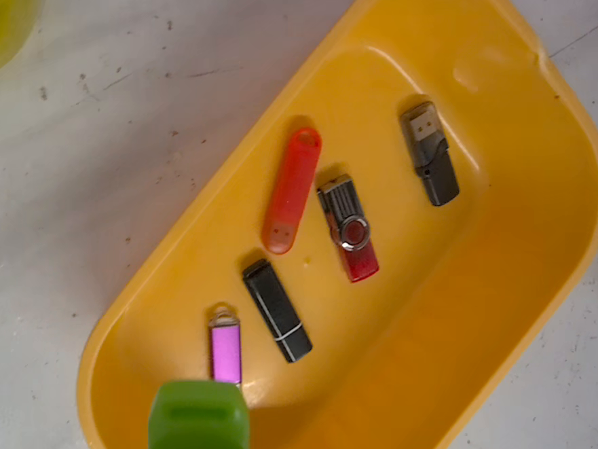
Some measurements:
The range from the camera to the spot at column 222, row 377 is 24.2 cm.
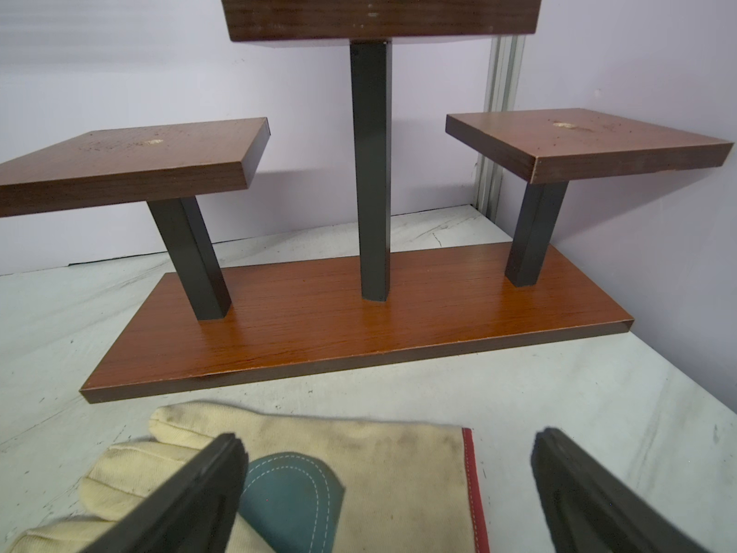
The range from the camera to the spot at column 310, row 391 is 25.3 cm.
